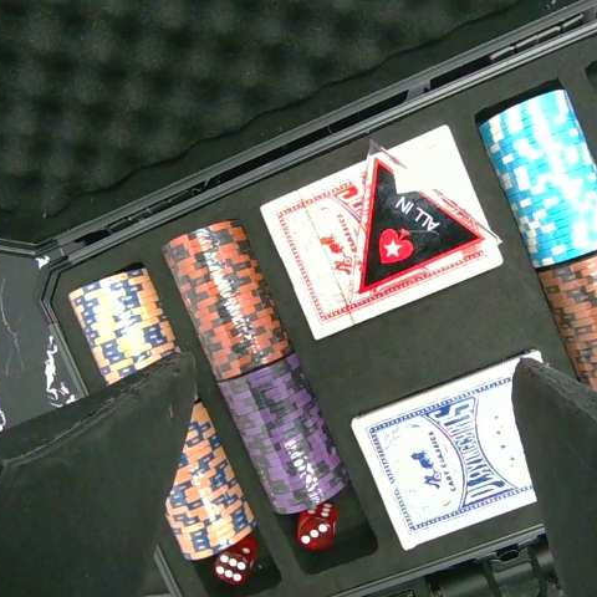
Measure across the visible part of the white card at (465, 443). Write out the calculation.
Physical size ≈ 6.5 cm
Opposite edges: (443, 384), (493, 517)
Size in pixels = √((493 - 443)² + (517 - 384)²) = 142 px
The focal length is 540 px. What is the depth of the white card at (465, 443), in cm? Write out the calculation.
Depth = focal length · physical size / size in pixels = 540 · 6.5 / 142 = 24.7 cm
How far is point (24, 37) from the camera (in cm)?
20.7
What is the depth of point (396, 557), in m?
0.255
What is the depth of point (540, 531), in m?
0.249
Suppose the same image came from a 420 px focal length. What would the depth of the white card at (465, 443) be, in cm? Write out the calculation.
Depth = focal length · physical size / size in pixels = 420 · 6.5 / 142 = 19.2 cm
